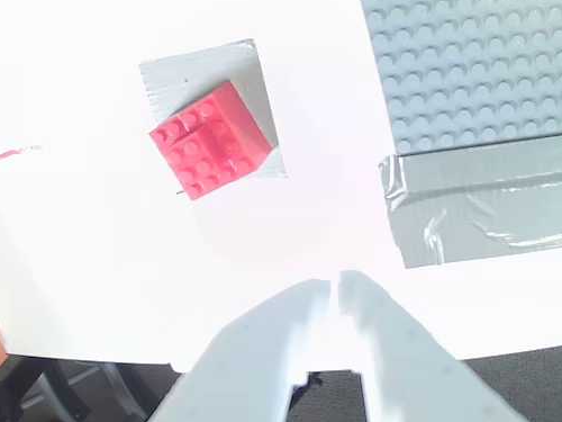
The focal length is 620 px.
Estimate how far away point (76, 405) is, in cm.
45.3
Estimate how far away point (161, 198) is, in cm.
26.5
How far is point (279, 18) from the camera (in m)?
0.22
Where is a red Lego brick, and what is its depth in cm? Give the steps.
Position in the image: (211, 144)
Edges: (172, 169), (252, 119)
Apparent size = sqrt((252 - 172)^2 + (169 - 119)^2) = 94 px
True size: about 3.6 cm
Distance = focal length * true size / apparent size = 620 * 3.6 / 94 = 23.7 cm
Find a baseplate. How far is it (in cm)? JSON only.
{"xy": [487, 16], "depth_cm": 19.6}
